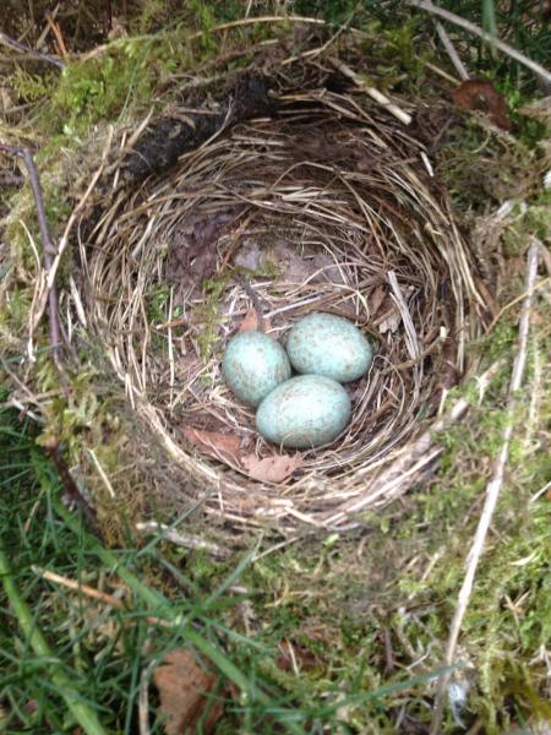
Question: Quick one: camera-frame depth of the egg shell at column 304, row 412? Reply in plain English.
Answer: The estimated depth of the egg shell at column 304, row 412 from the camera is 30.6 centimetres.

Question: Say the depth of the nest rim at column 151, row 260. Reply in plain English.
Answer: The picture puts the nest rim at column 151, row 260 at a depth of 32.1 centimetres.

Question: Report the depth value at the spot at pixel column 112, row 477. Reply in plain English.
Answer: The range from the camera to the spot at pixel column 112, row 477 is 26.7 centimetres.

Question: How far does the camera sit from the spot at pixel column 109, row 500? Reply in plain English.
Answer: Looking through the camera, the spot at pixel column 109, row 500 is about 26.6 centimetres away.

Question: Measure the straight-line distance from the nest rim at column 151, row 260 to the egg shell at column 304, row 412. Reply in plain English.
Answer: The nest rim at column 151, row 260 and the egg shell at column 304, row 412 are 7.0 centimetres apart.

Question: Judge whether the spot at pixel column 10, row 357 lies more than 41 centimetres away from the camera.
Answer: no

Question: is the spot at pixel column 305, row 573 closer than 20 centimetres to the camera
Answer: no

